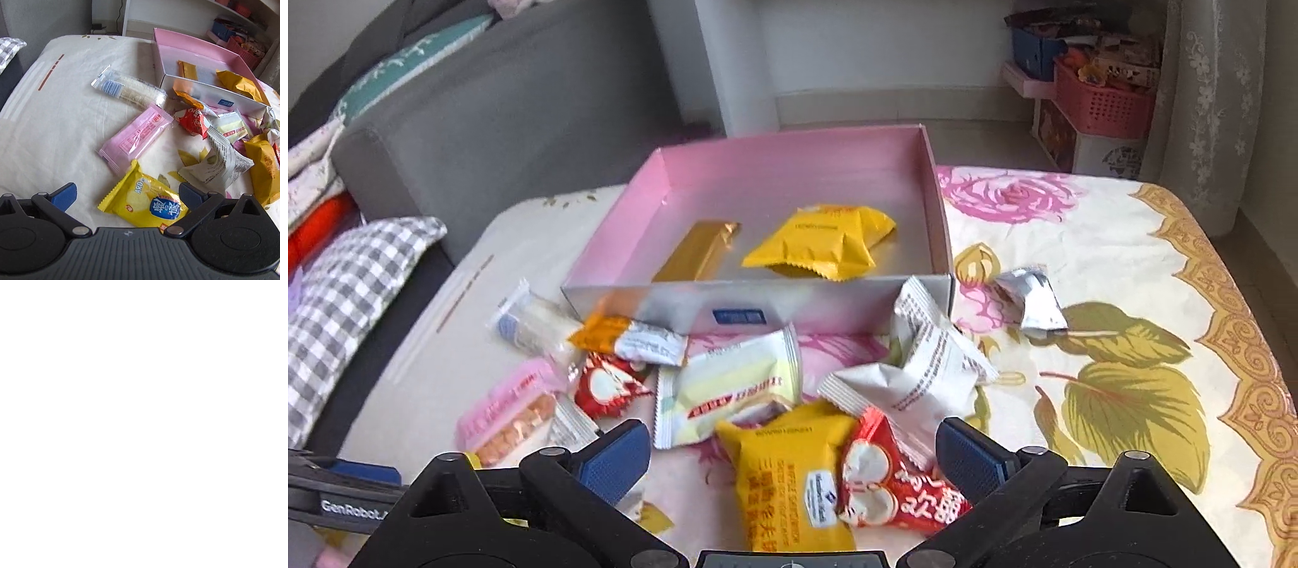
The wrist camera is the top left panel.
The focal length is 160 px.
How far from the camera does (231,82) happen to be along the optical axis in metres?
0.267

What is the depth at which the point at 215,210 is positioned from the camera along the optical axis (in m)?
0.076

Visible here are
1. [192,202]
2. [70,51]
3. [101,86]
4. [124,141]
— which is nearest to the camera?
[192,202]

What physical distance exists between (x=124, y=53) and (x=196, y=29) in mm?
1073

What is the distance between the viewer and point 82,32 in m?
0.737

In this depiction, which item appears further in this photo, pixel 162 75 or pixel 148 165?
pixel 162 75

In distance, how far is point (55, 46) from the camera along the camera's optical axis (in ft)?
0.937

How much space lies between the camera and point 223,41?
84.1 centimetres

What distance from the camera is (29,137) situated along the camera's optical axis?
0.594 ft

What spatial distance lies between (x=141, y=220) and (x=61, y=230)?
4.02 inches

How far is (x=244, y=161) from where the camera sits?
166 mm

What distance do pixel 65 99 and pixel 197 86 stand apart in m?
0.203

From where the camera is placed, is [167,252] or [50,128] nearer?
[167,252]

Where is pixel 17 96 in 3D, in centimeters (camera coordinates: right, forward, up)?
(-20.8, 20.9, 7.9)

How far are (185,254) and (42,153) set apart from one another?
19.2 cm

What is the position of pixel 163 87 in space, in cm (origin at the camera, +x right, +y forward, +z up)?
(3.7, 23.6, 8.0)

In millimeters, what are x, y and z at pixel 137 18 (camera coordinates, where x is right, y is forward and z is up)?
(-1, 930, 892)

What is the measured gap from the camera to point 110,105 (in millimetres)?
228

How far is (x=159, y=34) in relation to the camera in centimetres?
31.8

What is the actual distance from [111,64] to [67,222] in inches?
10.93

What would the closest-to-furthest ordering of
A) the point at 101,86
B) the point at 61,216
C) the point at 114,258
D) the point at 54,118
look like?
the point at 114,258 → the point at 61,216 → the point at 54,118 → the point at 101,86

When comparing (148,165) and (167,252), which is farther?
(148,165)

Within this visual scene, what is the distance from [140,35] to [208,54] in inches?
32.86
